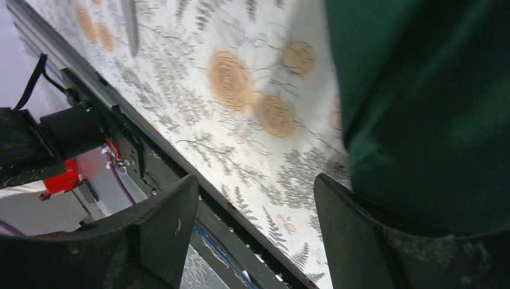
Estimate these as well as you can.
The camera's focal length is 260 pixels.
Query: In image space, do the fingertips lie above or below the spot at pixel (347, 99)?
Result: below
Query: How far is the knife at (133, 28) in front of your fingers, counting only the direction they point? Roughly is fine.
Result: ~0.13 meters
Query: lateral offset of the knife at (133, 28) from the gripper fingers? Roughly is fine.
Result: 0.10 meters to the left
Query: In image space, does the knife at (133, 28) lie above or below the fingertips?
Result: above
